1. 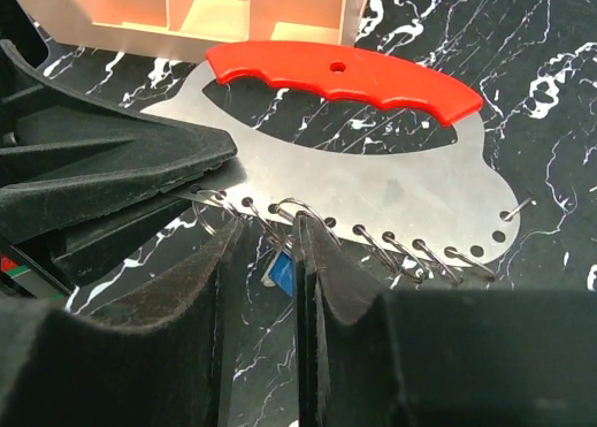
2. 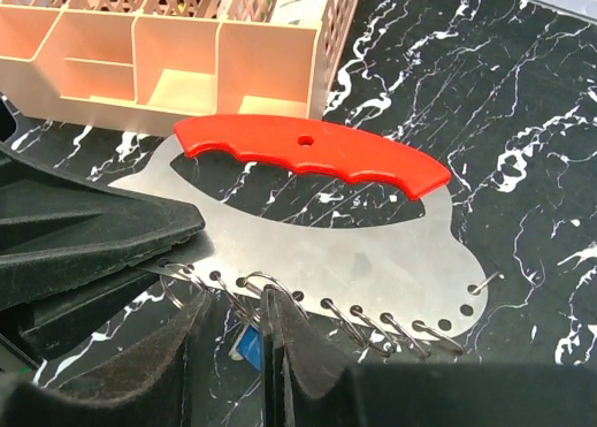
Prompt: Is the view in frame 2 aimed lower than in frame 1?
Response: no

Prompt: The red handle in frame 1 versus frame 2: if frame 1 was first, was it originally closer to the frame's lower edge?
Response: no

